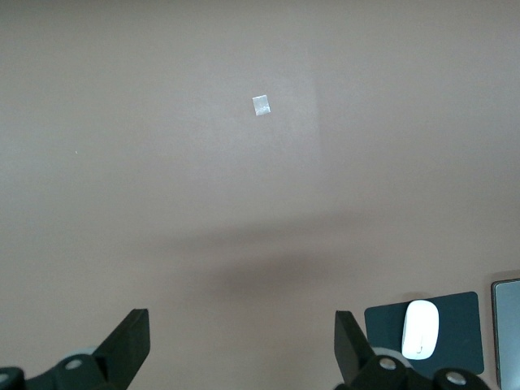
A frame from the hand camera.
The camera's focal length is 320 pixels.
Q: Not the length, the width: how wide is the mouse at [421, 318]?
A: Looks like 62 millimeters.
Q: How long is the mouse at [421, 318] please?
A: 109 millimeters, roughly.
